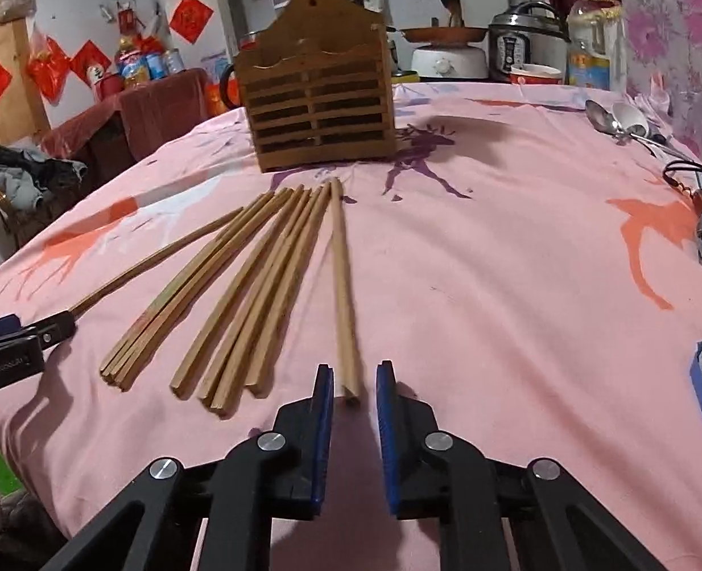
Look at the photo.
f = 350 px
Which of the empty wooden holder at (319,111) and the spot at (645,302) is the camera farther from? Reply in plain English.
Checking the empty wooden holder at (319,111) against the spot at (645,302), the farther from the camera turns out to be the empty wooden holder at (319,111).
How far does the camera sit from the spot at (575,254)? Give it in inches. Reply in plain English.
Along the camera's viewing axis, the spot at (575,254) is 6.6 in out.
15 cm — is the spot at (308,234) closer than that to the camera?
no
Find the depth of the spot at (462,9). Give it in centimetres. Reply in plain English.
The estimated depth of the spot at (462,9) from the camera is 163.2 cm.
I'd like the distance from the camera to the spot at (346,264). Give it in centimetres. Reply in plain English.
The estimated depth of the spot at (346,264) from the camera is 19.2 cm.
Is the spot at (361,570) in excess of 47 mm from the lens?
yes
